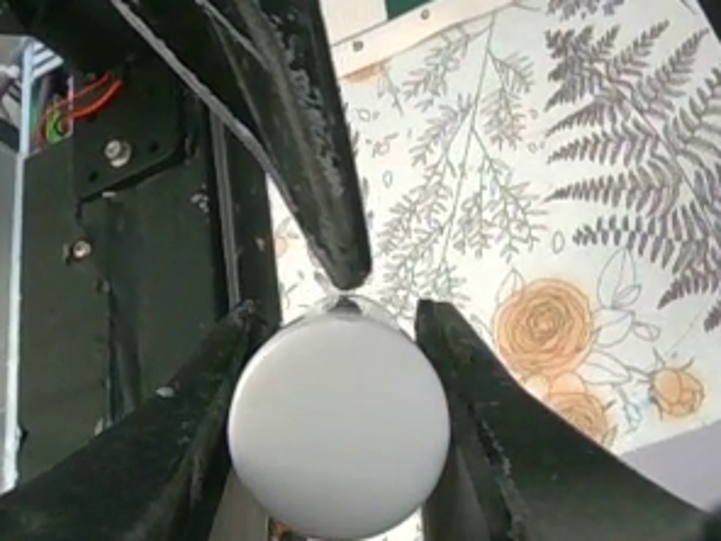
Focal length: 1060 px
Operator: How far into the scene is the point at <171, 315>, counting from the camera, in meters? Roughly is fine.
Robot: 0.50 meters
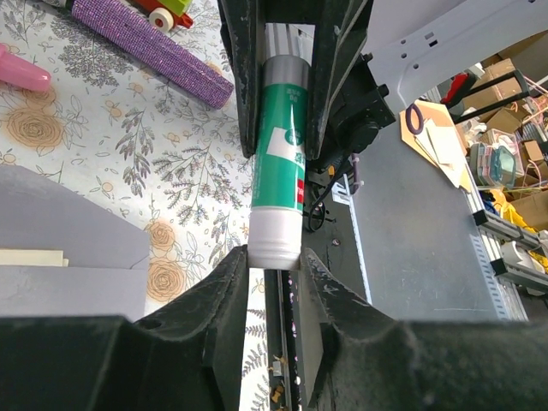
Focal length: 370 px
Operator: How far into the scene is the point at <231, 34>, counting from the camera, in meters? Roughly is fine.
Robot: 0.13 meters
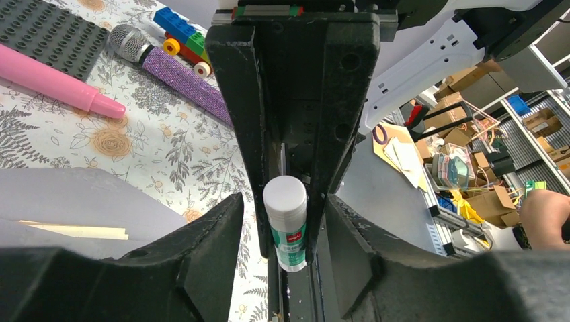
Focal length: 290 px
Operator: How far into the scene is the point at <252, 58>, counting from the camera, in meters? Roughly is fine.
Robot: 0.11 meters
